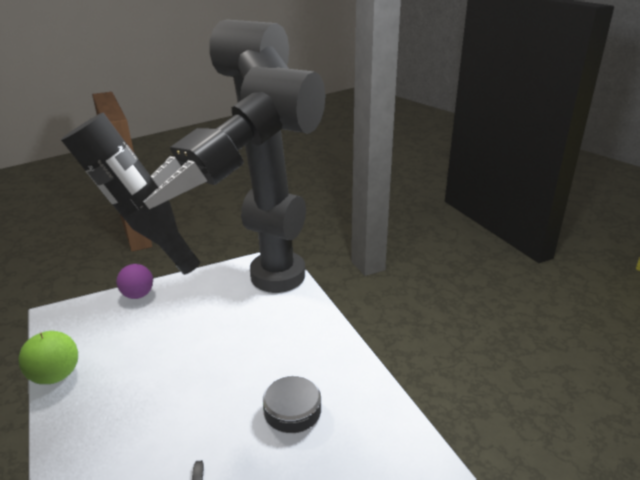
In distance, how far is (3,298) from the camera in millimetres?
2241

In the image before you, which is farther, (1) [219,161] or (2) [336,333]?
(2) [336,333]

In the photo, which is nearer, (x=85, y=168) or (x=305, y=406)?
(x=85, y=168)

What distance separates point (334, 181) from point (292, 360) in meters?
2.387

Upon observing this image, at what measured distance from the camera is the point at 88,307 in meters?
1.024

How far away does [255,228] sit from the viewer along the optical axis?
101.3 centimetres

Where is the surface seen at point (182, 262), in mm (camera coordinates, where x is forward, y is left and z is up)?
(738, 187, -31)

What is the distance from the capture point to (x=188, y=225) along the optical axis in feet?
9.072

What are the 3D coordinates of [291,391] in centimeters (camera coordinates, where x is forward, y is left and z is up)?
(78.6, 4.1, -22.0)

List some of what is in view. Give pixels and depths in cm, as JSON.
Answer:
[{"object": "bottle", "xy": [128, 187], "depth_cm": 66.9}, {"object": "ball", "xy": [134, 281], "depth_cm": 100.5}]

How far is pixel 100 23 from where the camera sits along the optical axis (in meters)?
3.484

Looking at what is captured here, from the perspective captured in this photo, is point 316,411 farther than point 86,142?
Yes

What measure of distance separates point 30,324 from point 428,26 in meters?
3.997

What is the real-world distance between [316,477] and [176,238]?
1.191 feet

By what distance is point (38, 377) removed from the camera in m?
0.814

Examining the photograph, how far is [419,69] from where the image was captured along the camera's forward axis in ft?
14.665

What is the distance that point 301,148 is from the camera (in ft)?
12.112

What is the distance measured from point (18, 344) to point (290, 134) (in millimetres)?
2432
